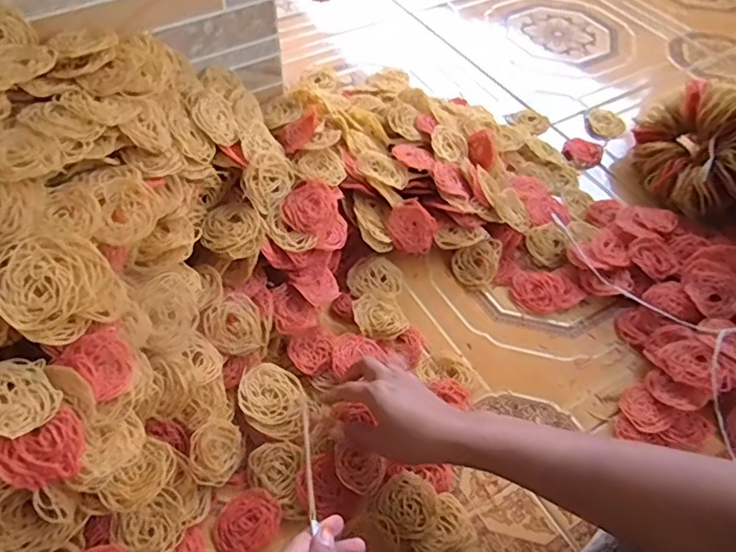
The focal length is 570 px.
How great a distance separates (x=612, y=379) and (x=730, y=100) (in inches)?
15.86

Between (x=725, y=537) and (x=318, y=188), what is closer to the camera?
(x=725, y=537)

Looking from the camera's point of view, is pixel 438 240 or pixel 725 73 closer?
pixel 438 240

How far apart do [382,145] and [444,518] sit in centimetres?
46.4

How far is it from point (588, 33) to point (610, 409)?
788mm

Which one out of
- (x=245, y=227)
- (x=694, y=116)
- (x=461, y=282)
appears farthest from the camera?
(x=694, y=116)

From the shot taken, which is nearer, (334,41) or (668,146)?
(668,146)

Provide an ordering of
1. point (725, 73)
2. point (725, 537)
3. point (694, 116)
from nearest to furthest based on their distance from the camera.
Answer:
1. point (725, 537)
2. point (694, 116)
3. point (725, 73)

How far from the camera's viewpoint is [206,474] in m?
0.515

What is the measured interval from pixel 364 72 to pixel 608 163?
42.5 centimetres

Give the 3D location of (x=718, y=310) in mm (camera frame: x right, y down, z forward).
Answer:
(385, 38, 632)

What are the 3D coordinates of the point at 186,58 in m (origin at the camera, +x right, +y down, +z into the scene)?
(-0.196, -0.234, 0.608)

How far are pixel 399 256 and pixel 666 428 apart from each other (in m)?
0.341

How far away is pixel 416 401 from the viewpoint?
1.655 ft

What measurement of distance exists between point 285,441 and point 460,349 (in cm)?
22.1

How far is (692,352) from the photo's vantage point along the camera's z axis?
1.959ft

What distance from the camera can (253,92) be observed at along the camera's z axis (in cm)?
68.6

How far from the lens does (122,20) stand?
0.580 m

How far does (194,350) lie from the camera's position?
0.534 metres

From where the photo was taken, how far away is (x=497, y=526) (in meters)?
0.527

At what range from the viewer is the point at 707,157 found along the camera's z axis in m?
0.750

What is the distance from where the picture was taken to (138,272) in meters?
0.520

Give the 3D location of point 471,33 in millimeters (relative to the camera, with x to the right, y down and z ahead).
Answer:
(191, -449, 1056)
